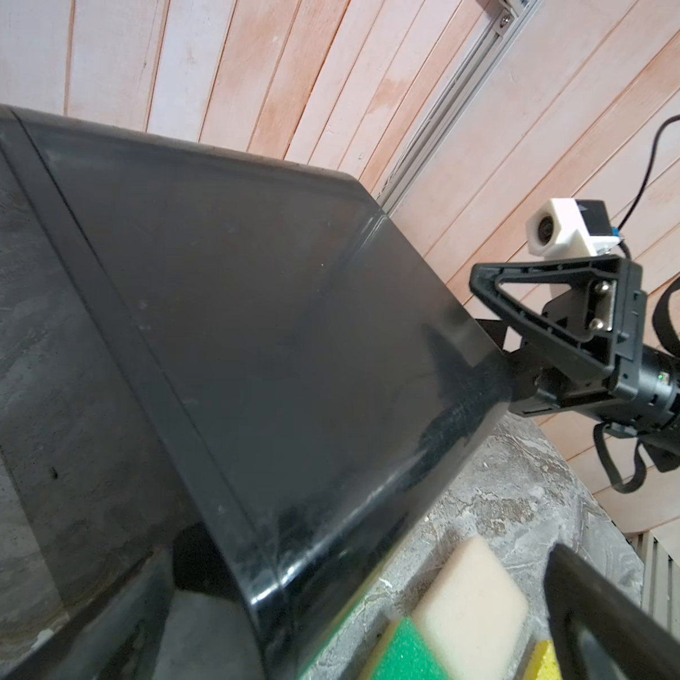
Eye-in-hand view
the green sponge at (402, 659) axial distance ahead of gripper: 77 millimetres
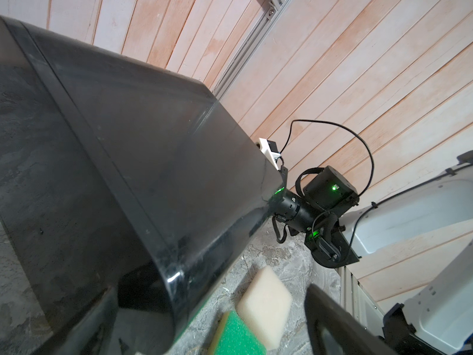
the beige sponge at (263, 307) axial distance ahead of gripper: 131 millimetres
